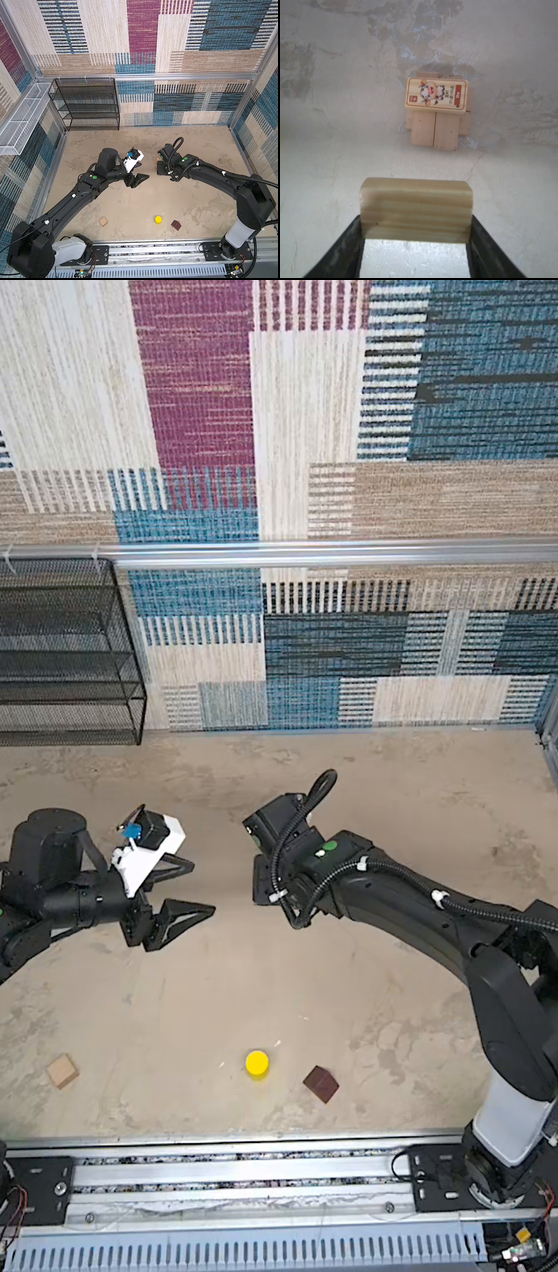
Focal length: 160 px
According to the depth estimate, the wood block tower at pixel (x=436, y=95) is fifteen centimetres from the camera.
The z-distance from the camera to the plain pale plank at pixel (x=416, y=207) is eight centimetres.
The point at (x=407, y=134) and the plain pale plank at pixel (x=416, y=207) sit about thirteen centimetres from each other.
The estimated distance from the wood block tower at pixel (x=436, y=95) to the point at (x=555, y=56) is fifteen centimetres.
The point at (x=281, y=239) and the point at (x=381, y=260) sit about fifteen centimetres from each other.
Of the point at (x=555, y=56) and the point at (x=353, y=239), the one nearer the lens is the point at (x=353, y=239).
